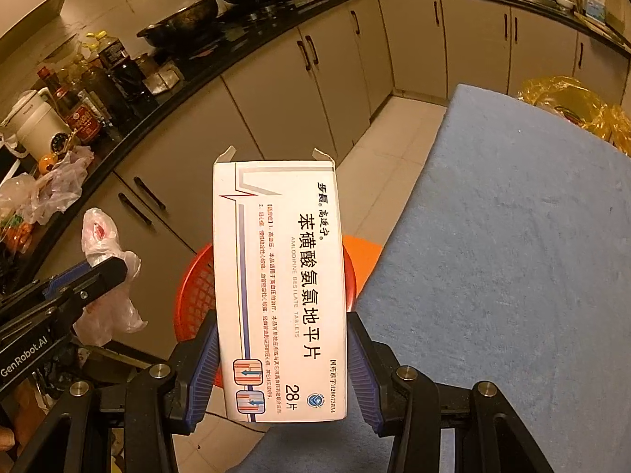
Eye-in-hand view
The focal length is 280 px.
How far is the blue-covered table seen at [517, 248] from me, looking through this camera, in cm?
21.9 cm
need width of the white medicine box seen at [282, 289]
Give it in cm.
4.9 cm
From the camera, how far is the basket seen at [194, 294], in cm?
33.7 cm
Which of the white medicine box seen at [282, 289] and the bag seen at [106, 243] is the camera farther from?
the bag
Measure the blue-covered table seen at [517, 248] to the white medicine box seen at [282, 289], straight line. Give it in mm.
273 mm
